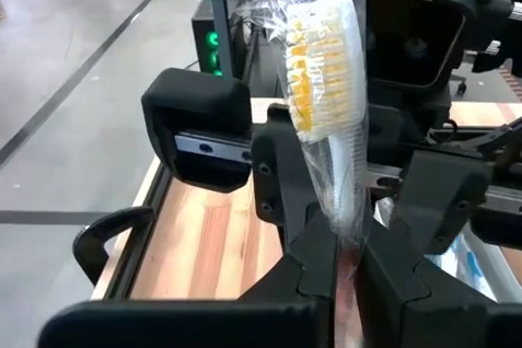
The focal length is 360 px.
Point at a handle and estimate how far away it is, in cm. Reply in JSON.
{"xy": [132, 217], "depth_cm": 44.5}
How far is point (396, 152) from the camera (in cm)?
14.9
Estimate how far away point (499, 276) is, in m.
0.39
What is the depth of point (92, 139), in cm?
197.8
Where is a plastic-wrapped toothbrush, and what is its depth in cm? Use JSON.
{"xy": [325, 67], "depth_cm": 8.6}
